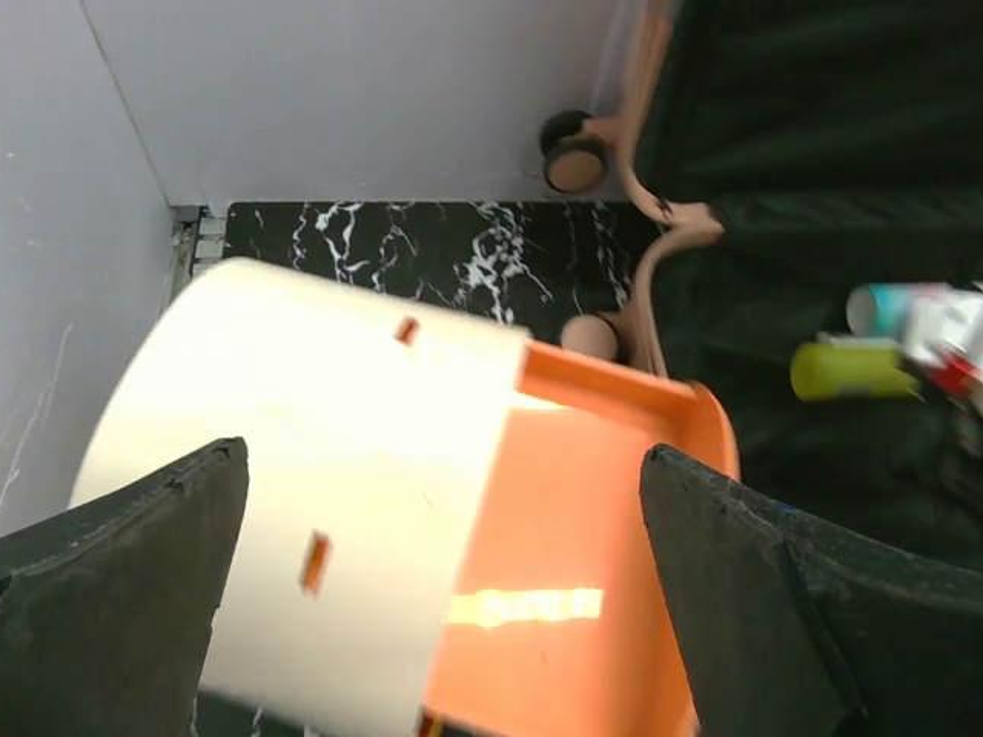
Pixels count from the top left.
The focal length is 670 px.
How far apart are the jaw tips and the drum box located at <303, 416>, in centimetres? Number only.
14.3
